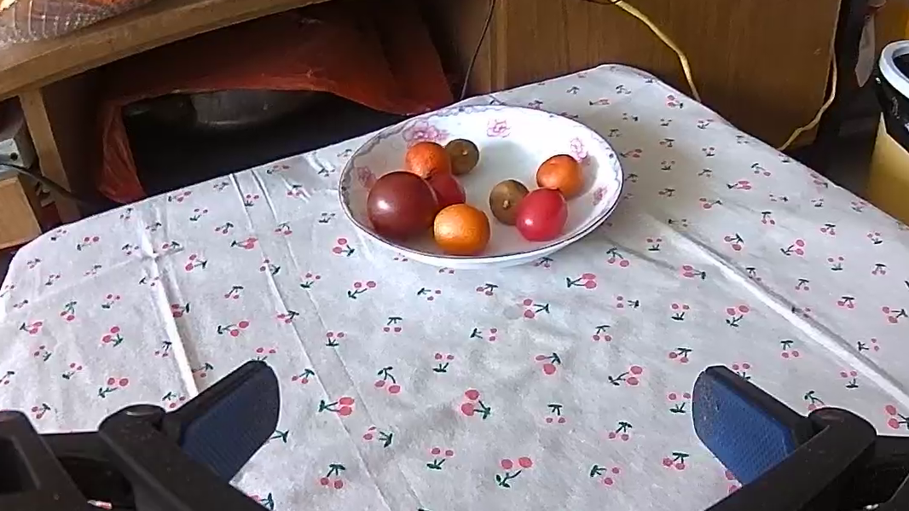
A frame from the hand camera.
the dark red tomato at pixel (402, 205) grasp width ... 4.1 cm
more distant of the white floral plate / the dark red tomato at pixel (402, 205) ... the white floral plate
